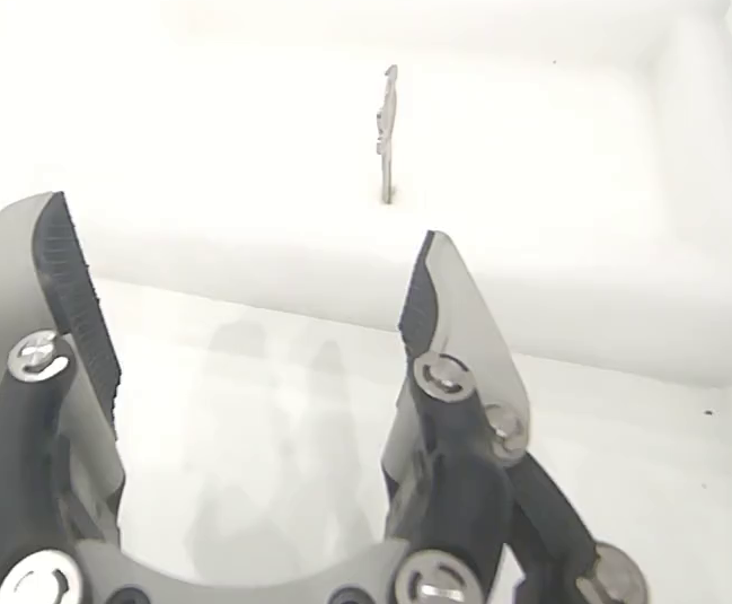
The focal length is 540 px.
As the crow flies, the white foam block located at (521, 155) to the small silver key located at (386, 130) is 53 millimetres.
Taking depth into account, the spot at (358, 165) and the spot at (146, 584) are 177 millimetres apart.
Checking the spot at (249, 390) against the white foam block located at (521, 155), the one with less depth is the spot at (249, 390).
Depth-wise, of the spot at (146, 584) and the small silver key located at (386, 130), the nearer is the spot at (146, 584).
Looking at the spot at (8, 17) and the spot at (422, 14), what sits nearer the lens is the spot at (422, 14).
